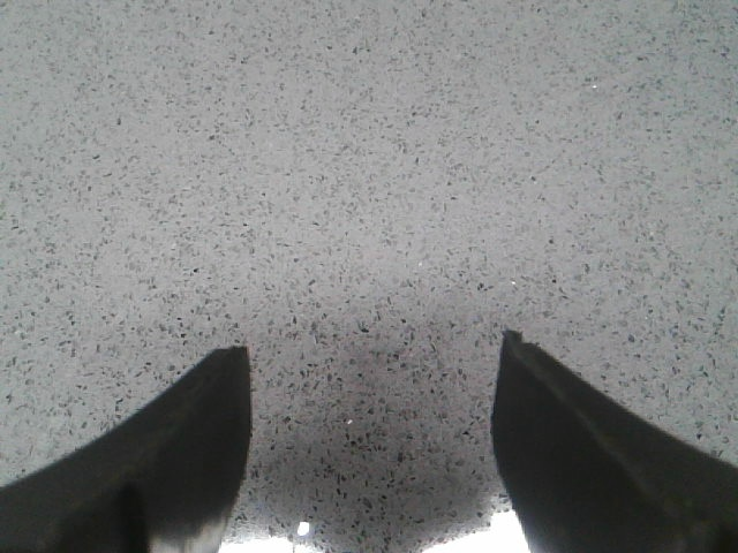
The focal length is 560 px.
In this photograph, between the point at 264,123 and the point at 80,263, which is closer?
the point at 80,263

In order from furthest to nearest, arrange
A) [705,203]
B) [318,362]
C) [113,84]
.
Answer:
[113,84] → [705,203] → [318,362]

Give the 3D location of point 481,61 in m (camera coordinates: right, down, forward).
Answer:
(0.059, -0.100, 0.301)

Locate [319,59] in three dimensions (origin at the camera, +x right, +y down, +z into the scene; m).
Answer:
(-0.027, -0.102, 0.302)

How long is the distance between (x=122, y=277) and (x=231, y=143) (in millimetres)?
83

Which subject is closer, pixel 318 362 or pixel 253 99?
pixel 318 362

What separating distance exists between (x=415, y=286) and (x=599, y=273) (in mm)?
84

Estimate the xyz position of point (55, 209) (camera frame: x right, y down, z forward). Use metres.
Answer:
(-0.151, -0.020, 0.274)

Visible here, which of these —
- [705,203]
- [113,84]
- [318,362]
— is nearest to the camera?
[318,362]

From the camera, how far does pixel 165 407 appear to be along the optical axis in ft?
0.290

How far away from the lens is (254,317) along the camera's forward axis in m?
0.255

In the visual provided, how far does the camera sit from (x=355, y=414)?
0.240m

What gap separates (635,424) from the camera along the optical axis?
0.082 meters

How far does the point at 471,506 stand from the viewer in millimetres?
228

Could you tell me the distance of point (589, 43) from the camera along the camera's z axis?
30.4 centimetres

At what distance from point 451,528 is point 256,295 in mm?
127

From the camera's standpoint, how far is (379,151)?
283 mm

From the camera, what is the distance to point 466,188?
0.904 ft

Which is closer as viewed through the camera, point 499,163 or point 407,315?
point 407,315

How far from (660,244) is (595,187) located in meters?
0.039

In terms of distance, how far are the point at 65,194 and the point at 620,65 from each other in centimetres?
28.9

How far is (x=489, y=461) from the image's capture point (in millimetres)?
233

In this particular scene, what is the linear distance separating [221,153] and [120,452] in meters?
0.225
